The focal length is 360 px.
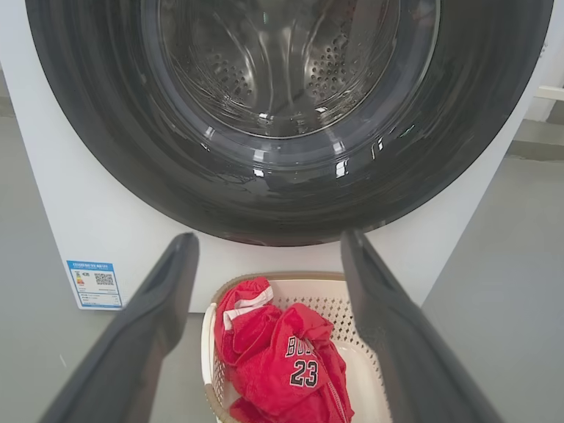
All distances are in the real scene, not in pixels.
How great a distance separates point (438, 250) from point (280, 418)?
0.349m

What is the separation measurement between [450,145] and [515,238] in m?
0.752

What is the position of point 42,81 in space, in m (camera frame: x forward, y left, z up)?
(0.381, 0.266, 0.145)

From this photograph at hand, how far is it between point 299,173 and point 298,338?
0.707 ft

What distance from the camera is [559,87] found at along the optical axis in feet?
4.852

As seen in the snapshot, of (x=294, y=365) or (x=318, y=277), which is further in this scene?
(x=318, y=277)

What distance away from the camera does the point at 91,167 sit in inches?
17.66

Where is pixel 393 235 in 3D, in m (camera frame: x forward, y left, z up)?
(0.551, -0.173, -0.037)

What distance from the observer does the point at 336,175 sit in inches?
17.92

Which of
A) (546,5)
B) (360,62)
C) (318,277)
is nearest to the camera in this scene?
(546,5)

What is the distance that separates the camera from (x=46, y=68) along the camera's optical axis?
34.8 centimetres

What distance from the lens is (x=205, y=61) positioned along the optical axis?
16.28 inches

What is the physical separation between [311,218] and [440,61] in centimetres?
23.3

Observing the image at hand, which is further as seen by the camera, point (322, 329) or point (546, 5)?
point (322, 329)

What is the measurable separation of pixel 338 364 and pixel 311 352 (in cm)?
9.4

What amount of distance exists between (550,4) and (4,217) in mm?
1055

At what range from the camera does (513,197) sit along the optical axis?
1.180m

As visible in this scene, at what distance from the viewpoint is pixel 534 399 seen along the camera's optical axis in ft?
2.001

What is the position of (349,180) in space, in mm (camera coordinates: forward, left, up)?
(450, -87, 39)

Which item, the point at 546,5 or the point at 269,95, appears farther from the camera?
the point at 269,95

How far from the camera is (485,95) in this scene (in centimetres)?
38.4

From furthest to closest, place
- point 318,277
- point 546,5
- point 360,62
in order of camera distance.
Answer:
point 318,277, point 360,62, point 546,5

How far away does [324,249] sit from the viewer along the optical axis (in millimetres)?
560
